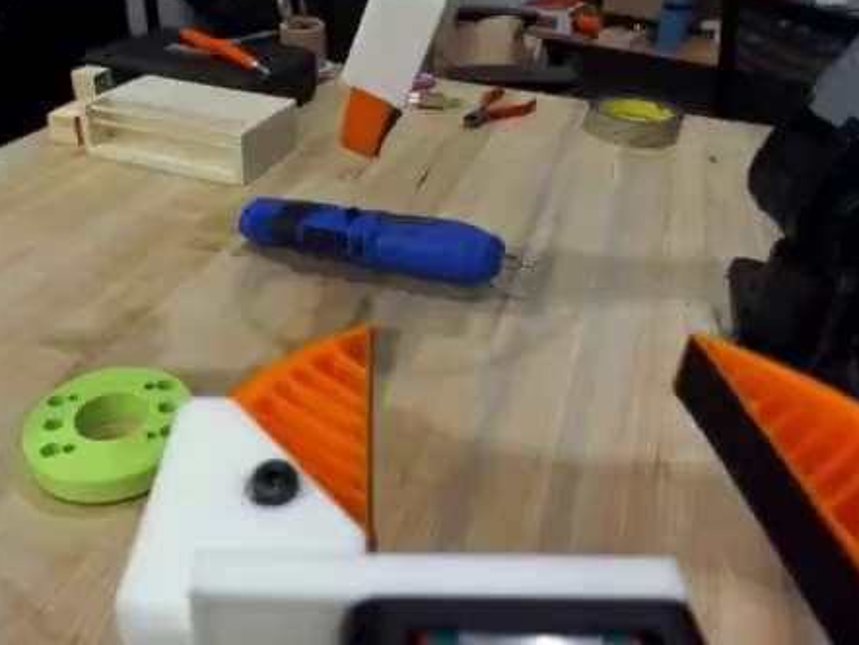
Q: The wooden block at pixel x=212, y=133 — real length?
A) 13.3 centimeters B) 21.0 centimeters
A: B) 21.0 centimeters
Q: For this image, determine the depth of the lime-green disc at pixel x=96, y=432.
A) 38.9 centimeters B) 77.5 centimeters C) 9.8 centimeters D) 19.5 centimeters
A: A) 38.9 centimeters
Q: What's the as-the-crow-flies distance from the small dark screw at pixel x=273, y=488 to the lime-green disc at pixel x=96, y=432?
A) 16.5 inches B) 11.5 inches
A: B) 11.5 inches
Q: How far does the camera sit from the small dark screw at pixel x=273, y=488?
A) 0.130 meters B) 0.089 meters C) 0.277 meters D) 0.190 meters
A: A) 0.130 meters
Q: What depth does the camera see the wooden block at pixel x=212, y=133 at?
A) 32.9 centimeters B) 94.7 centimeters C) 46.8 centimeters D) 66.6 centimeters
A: D) 66.6 centimeters
